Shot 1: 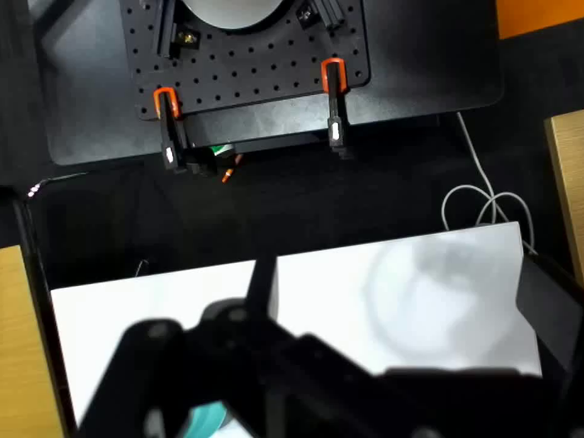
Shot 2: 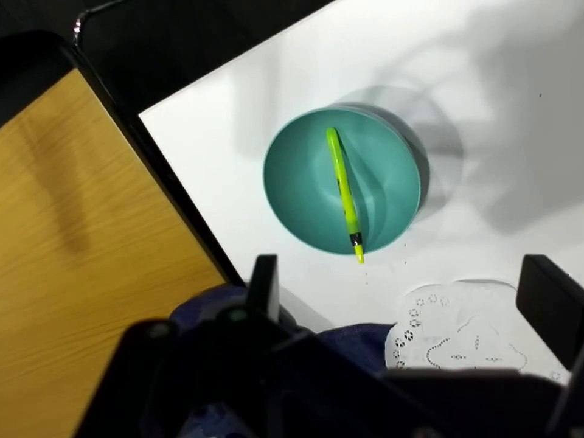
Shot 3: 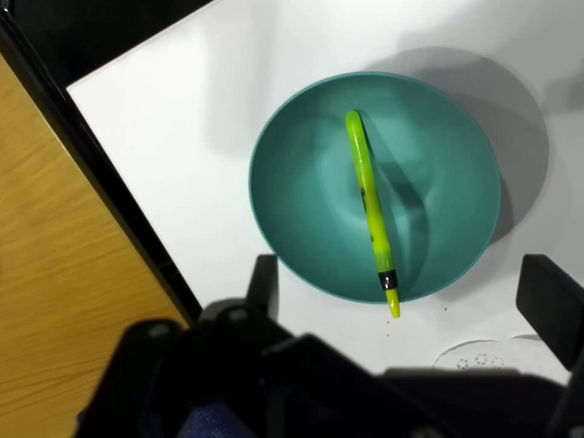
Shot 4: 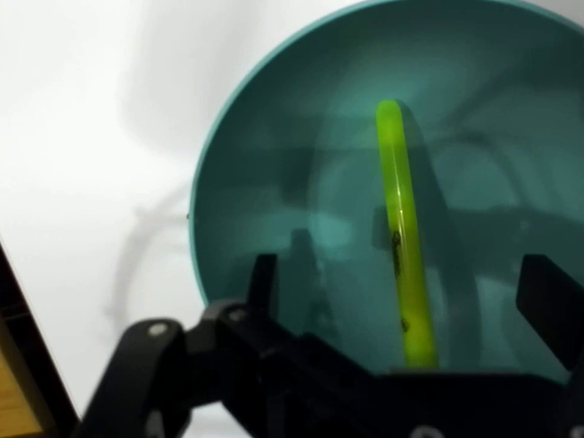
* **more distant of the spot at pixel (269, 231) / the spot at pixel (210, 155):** The spot at pixel (269, 231)
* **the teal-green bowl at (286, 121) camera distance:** 18.7 cm
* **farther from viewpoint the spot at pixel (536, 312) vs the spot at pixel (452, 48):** The spot at pixel (452, 48)
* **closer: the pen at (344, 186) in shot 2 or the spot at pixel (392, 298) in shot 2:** The pen at (344, 186) in shot 2
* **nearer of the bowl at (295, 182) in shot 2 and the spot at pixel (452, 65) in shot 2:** The spot at pixel (452, 65) in shot 2
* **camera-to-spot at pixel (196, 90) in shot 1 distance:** 56.4 cm
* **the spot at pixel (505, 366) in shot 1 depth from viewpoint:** 63.4 cm
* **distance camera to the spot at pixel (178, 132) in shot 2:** 57.3 cm
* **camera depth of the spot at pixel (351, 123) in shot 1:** 54.2 cm
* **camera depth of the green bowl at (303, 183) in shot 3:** 37.1 cm
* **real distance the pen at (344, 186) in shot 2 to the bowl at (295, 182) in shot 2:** 6.5 cm
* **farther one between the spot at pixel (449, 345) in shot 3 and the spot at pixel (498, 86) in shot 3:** The spot at pixel (449, 345) in shot 3
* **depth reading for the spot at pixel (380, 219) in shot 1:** 152.0 cm
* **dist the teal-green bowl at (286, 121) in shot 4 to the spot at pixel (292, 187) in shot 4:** 3.6 cm
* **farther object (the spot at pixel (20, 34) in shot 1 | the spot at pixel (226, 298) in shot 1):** The spot at pixel (20, 34) in shot 1
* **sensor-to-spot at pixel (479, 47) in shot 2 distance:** 43.3 cm
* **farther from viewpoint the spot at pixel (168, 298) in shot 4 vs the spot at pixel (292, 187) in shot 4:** The spot at pixel (168, 298) in shot 4
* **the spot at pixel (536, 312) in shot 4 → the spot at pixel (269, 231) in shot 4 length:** 11.4 cm
